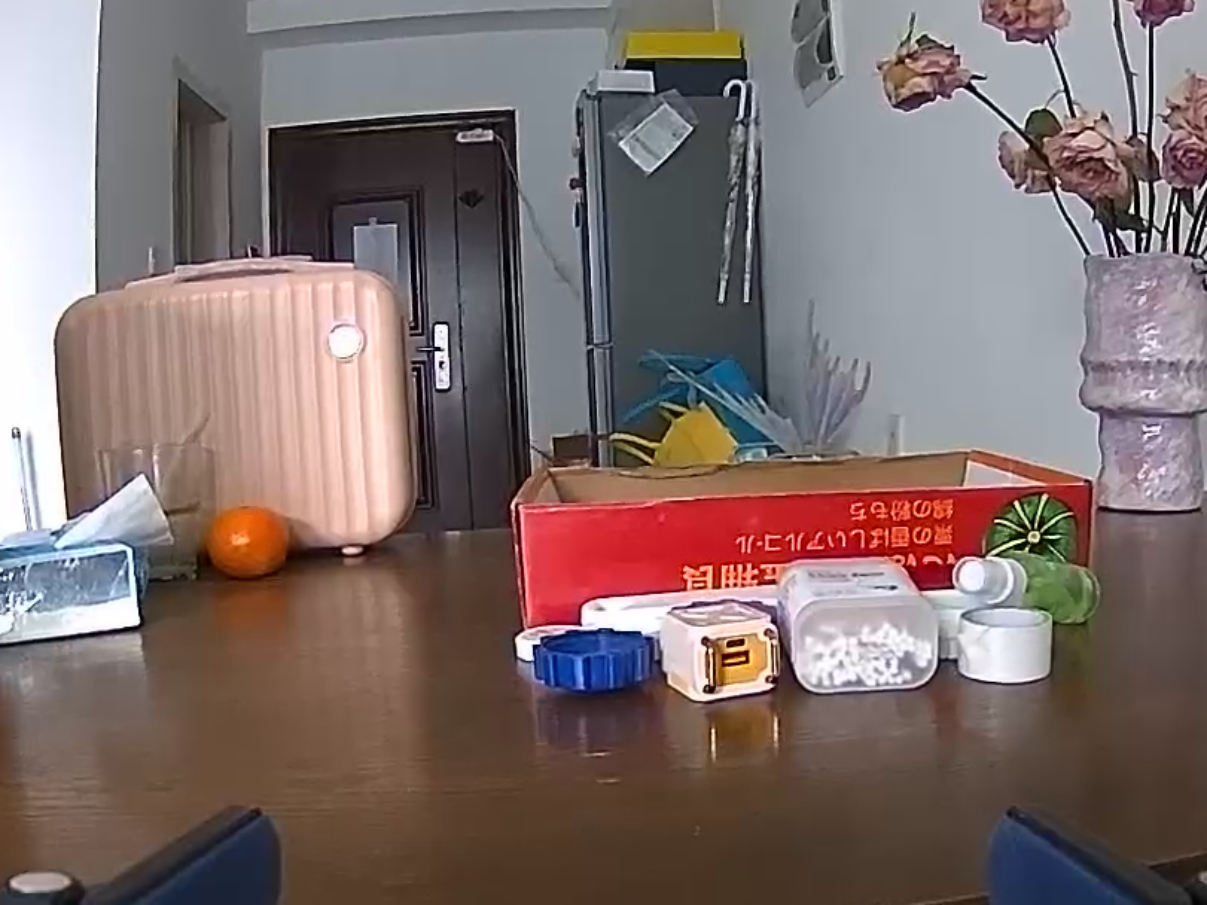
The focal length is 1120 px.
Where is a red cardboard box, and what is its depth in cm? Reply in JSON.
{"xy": [590, 532], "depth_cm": 58.2}
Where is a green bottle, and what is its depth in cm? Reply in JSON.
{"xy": [1012, 578], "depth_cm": 48.1}
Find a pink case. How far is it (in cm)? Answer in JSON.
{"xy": [285, 363], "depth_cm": 84.5}
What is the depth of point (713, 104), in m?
3.31
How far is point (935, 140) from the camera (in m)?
1.93
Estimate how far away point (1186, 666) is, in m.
0.46
